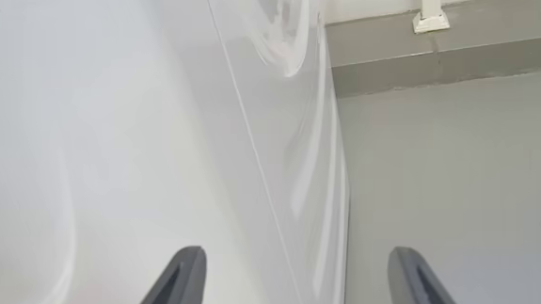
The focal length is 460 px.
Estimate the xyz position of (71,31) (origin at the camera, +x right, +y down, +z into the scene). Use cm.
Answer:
(-7.1, -4.3, 16.7)

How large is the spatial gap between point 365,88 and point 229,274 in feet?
2.548

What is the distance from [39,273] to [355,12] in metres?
0.905

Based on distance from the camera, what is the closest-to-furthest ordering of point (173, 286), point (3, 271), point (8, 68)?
1. point (173, 286)
2. point (8, 68)
3. point (3, 271)

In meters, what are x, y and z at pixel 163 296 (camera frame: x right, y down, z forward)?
(-0.020, 0.028, 0.085)

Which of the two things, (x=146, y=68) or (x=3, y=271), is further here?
(x=3, y=271)

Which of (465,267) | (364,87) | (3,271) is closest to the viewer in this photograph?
(3,271)

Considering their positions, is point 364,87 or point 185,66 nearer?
point 185,66

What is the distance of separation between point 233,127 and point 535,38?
840mm

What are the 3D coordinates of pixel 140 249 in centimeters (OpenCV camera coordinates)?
(-6.5, 4.9, 22.7)

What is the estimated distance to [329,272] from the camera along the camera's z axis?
450mm

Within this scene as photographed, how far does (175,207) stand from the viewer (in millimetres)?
207

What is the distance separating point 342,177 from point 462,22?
0.570 meters

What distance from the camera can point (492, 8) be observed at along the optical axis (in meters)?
1.001

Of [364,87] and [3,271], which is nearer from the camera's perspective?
[3,271]

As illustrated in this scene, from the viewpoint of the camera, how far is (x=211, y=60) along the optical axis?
0.659 ft

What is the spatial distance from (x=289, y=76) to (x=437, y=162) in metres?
0.473

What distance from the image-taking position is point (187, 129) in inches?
7.24

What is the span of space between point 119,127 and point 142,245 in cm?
6.7

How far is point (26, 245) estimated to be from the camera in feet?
0.882

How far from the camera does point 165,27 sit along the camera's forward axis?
0.167 meters

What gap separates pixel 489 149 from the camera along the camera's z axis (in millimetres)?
730

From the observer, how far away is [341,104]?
96.6 centimetres
